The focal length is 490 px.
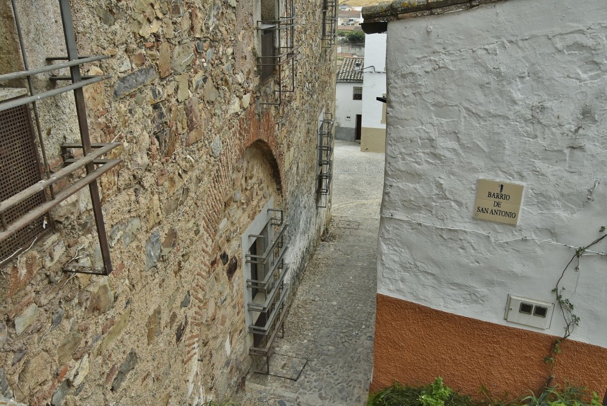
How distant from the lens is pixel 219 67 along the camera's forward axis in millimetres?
3730

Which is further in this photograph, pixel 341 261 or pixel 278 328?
pixel 341 261

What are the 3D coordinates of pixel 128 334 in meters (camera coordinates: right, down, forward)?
(-0.99, 0.75, 2.78)

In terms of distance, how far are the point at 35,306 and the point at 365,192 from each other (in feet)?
38.1

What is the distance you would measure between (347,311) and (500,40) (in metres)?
4.71

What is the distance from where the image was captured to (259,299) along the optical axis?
5.65 m

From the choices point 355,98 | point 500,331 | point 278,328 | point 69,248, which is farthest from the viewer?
point 355,98

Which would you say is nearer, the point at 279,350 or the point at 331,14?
the point at 279,350

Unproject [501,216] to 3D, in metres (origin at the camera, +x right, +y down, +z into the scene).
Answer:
(1.31, 0.09, 3.25)

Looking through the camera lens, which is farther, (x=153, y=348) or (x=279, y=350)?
(x=279, y=350)

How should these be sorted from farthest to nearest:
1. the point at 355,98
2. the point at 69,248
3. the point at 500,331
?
1. the point at 355,98
2. the point at 500,331
3. the point at 69,248

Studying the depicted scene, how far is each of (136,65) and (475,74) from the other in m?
2.02

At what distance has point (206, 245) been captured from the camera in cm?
375

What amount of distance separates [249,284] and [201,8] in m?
2.76

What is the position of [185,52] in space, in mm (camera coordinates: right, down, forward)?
(-767, -981, 3197)

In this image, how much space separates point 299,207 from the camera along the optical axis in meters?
7.20

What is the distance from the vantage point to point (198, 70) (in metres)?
3.39

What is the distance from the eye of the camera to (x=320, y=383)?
5.40 meters

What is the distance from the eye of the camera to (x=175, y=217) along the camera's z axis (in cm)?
320

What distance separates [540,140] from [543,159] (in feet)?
0.41

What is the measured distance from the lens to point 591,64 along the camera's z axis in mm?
2834

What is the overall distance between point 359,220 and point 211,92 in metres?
7.74

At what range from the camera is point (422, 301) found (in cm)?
368
